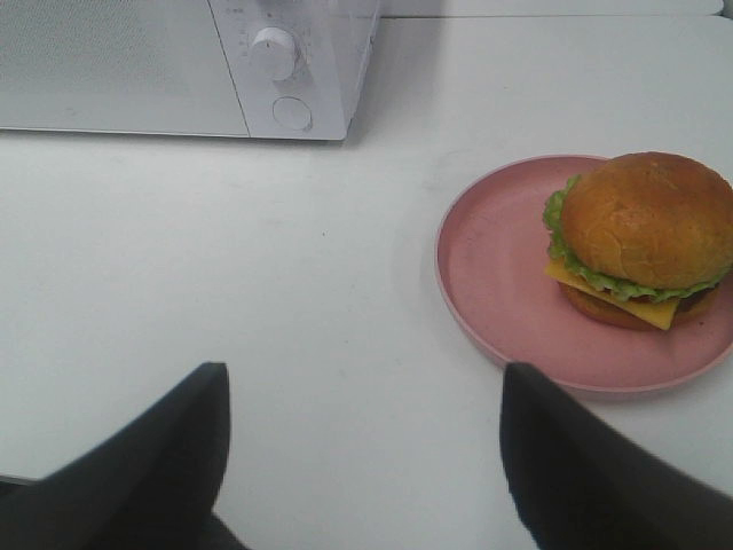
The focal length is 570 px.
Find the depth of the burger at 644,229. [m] Measured from the camera, the burger at 644,229 is 0.326m away.
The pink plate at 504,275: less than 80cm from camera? yep
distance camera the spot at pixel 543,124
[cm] In camera coordinates, the spot at pixel 543,124 has a depth of 53.8cm.
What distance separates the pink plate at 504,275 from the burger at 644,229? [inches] From the pink plate at 504,275 to the burger at 644,229 it is 4.6in.
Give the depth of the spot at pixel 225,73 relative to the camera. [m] The range from the camera to the spot at pixel 225,73 is 0.486m.
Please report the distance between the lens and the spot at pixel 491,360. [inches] The camera sees the spot at pixel 491,360 at a depth of 15.1in.
